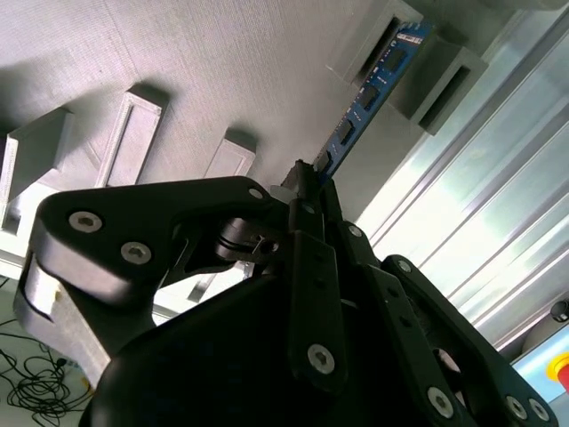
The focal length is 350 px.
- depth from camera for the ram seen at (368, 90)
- 14 cm.
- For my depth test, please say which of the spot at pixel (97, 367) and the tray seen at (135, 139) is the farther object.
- The tray seen at (135, 139).
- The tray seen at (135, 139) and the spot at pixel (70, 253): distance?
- 11 cm.
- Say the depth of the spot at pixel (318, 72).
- 16 cm.
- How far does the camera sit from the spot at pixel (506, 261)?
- 24 cm.
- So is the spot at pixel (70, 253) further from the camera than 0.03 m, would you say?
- Yes.
